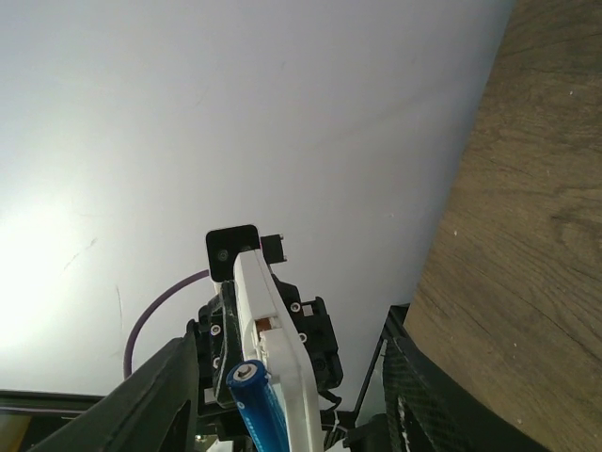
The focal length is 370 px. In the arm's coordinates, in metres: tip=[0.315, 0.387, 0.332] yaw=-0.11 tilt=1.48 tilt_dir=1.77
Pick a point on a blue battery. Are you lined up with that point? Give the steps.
Blue battery: at (260, 409)
Where the gripper would land if it went straight down: (305, 358)
Gap right in the picture ~ -0.011 m
Gap up in the picture ~ -0.010 m
Picture right, in the arm's axes = (cos(yaw), sin(yaw)) = (cos(-0.11), sin(-0.11)) = (0.994, -0.110)
Picture up, in the arm's axes = (-sin(yaw), cos(yaw)) = (0.110, 0.994)
Move = gap right * picture right + gap up * picture up = -0.011 * (0.994, -0.110) + (-0.010) * (0.110, 0.994) = (-0.012, -0.009) m
Target = tip + move = (0.315, 0.387) + (-0.012, -0.009) = (0.303, 0.378) m
Length of the move = sqrt((-0.012)**2 + (-0.009)**2) = 0.015 m
Lined up (within 0.02 m)? 0.015 < 0.02, so yes
